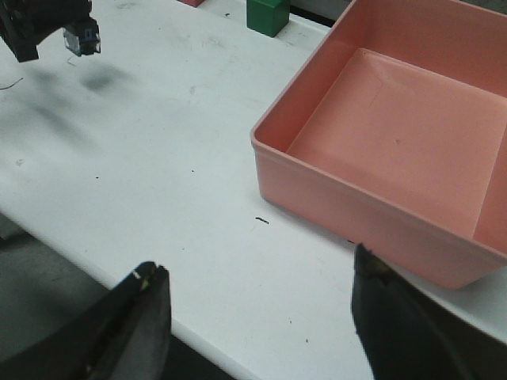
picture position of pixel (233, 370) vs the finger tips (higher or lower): Lower
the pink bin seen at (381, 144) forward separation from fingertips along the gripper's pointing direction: 36 centimetres
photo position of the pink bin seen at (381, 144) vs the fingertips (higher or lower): Higher
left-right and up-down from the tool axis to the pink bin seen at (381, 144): Right by 15 centimetres, down by 5 centimetres
